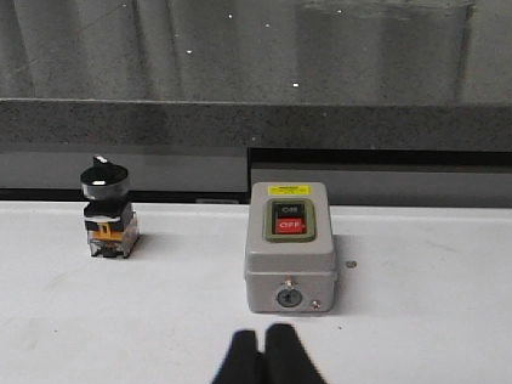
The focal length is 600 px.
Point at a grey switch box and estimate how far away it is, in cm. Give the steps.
Position in the image: (290, 248)
Endpoints: (245, 247), (335, 247)
Size in the image = 335 - 245 = 90 px
True size ≈ 5.7 cm
Distance = focal length × true size / size in the image = 600 × 5.7 / 90 = 38.0 cm
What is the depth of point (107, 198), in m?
0.433
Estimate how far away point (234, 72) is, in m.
0.559
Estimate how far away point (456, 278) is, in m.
0.429
